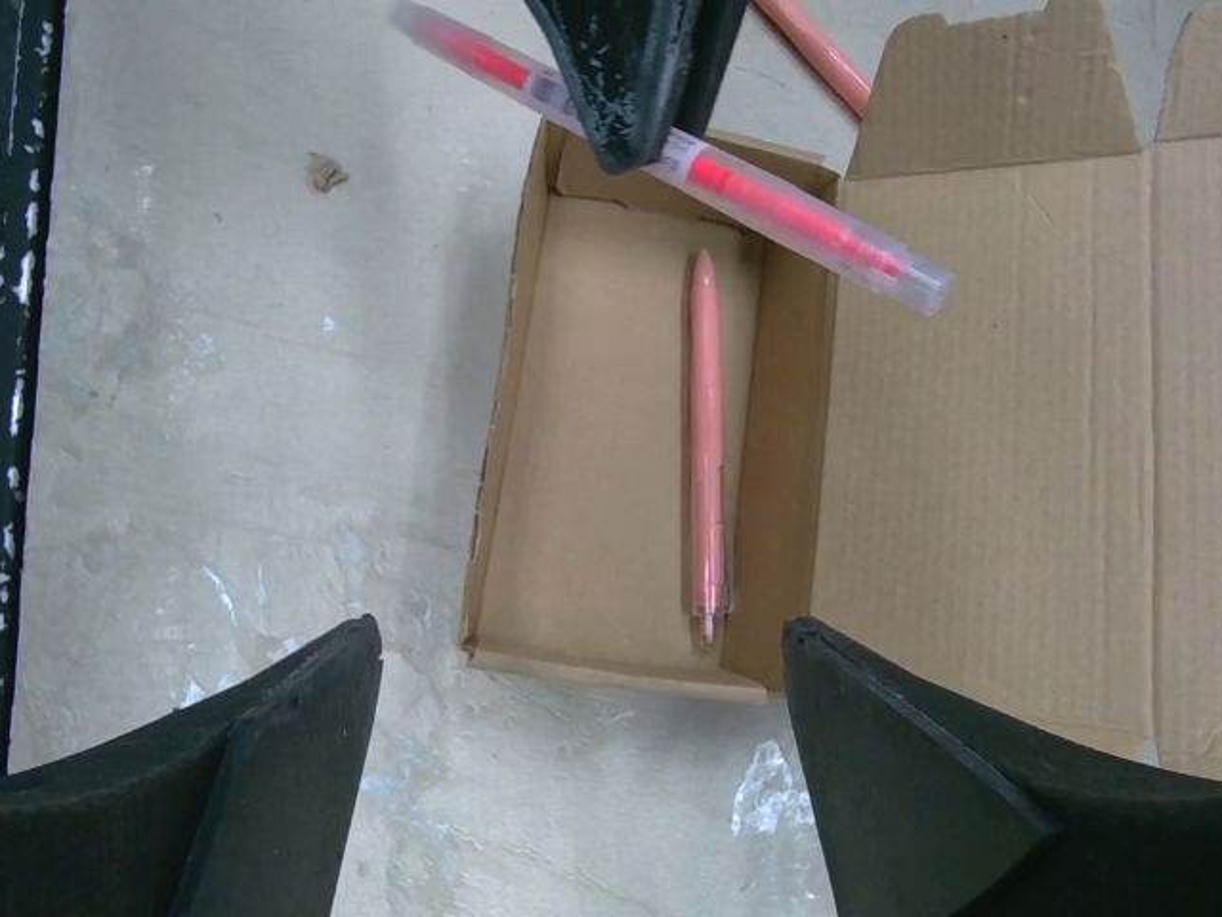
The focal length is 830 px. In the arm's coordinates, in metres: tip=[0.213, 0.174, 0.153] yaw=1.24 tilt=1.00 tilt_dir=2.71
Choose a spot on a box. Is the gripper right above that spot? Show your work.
Box: pixel (1058, 482)
Spot straight below the gripper: (519, 616)
Offset right in the picture ≈ 0.144 m
Offset up in the picture ≈ 0.038 m
Picture right, in the arm's axes = (cos(yaw), sin(yaw)) = (cos(1.24), sin(1.24)) = (0.325, 0.946)
Picture up, in the arm's axes = (-sin(yaw), cos(yaw)) = (-0.946, 0.325)
Move = offset right × picture right + offset up × picture up = 0.144 × (0.325, 0.946) + 0.038 × (-0.946, 0.325) = (0.011, 0.149) m
Goal = tip + move = (0.213, 0.174) + (0.011, 0.149) = (0.224, 0.323) m
Distance to move = √(0.011² + 0.149²) = 0.149 m
Lined up (within 0.02 m)? 0.149 ≥ 0.02, so no
